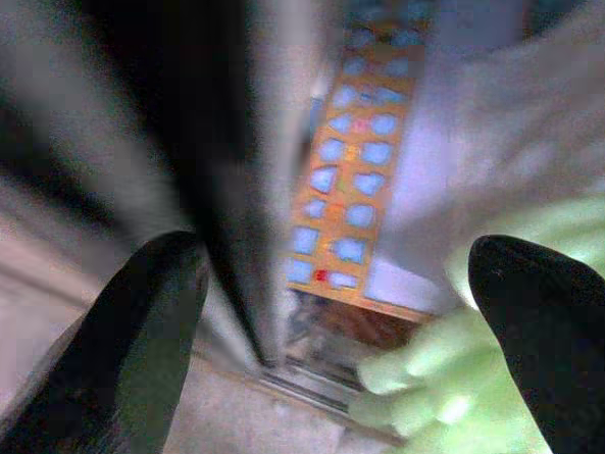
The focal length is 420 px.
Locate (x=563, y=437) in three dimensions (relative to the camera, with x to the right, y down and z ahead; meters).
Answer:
(0.044, 0.035, 0.068)

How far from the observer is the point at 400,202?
1.341 feet

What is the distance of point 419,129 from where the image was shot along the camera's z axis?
422 mm

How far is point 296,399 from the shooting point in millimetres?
631

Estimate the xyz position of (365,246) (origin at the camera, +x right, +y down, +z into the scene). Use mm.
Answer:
(63, 19, 416)

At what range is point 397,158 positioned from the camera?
0.42 meters

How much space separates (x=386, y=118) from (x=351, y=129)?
0.04 meters

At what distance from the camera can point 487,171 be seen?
38.2 centimetres

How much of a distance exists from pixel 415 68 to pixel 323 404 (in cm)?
48.0

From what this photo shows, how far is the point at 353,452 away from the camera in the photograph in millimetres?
661

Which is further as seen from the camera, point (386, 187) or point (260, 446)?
point (260, 446)

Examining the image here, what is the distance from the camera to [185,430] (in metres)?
0.68

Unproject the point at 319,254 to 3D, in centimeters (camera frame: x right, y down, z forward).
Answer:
(1.8, 2.9, 43.7)

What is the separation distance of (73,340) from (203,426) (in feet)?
2.31

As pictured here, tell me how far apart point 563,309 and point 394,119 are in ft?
1.29

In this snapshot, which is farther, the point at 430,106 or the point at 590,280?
the point at 430,106

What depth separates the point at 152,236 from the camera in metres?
0.10

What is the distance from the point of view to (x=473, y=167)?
1.280ft

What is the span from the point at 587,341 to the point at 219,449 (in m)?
0.72

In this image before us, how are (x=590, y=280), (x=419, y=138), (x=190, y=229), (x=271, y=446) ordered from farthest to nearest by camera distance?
(x=271, y=446), (x=419, y=138), (x=190, y=229), (x=590, y=280)

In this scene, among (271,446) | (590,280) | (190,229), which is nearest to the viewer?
(590,280)

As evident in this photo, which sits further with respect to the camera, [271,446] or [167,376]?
[271,446]

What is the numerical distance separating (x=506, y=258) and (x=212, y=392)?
697 millimetres
